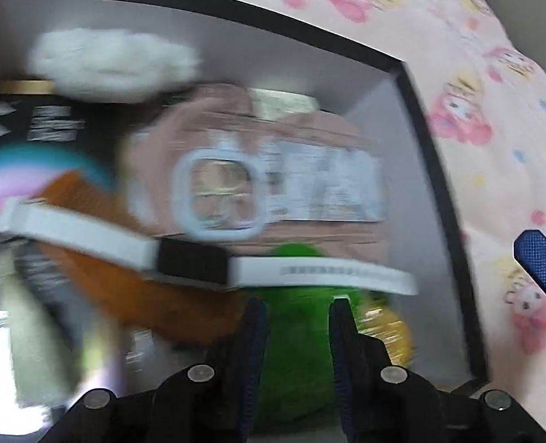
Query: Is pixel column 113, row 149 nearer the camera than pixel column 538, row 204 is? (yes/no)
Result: yes
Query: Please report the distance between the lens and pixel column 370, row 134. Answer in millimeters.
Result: 268 mm
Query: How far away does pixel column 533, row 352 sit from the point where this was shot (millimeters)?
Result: 231 mm
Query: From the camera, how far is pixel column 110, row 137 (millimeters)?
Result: 180 mm
